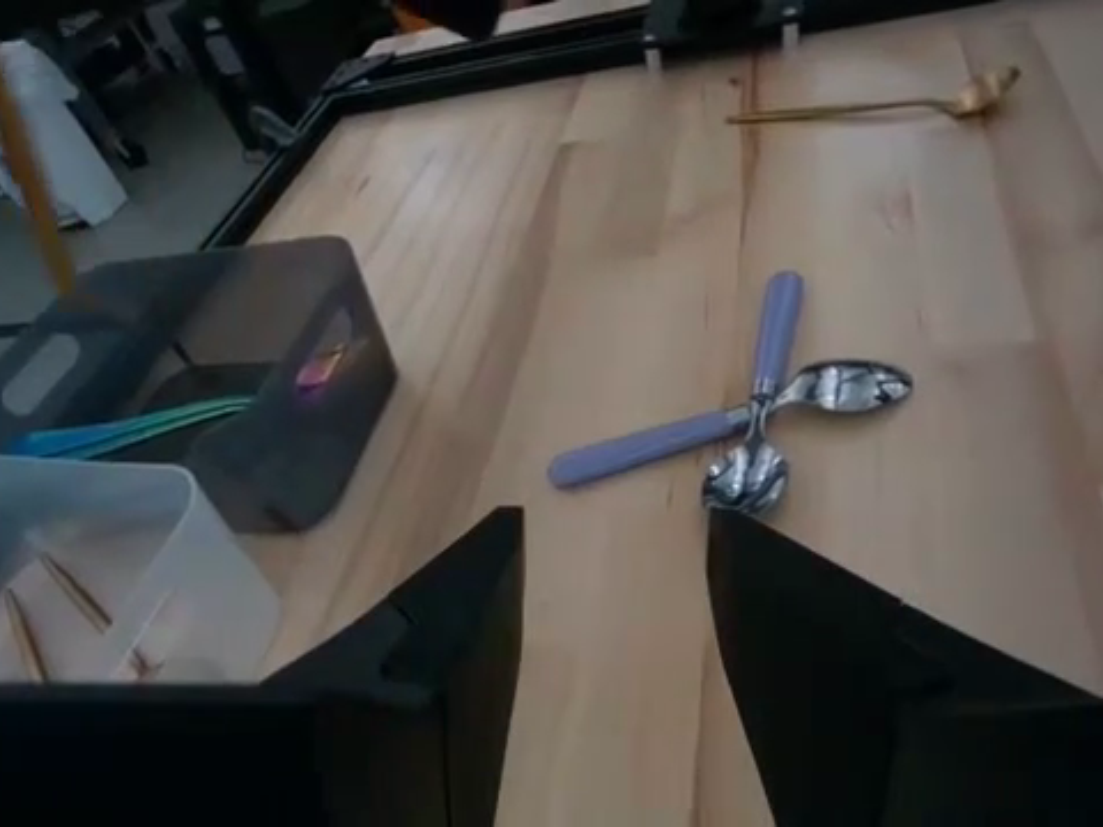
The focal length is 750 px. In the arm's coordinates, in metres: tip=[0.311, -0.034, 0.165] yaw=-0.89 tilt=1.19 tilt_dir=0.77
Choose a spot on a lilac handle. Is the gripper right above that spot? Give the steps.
Lilac handle: pixel (616, 455)
Going straight down, the gripper lands: below the picture
Offset right in the picture: about -0.017 m
Offset up in the picture: about 0.171 m
Picture right, in the arm's axes = (cos(yaw), sin(yaw)) = (cos(-0.89), sin(-0.89)) = (0.629, -0.777)
Picture up, in the arm's axes = (-sin(yaw), cos(yaw)) = (0.777, 0.629)
Move = offset right * picture right + offset up * picture up = -0.017 * (0.629, -0.777) + 0.171 * (0.777, 0.629) = (0.122, 0.121) m
Target = tip + move = (0.311, -0.034) + (0.122, 0.121) = (0.433, 0.087) m
Distance to move = sqrt(0.122^2 + 0.121^2) = 0.172 m
Lined up (within 0.02 m)? 0.172 >= 0.02, so no
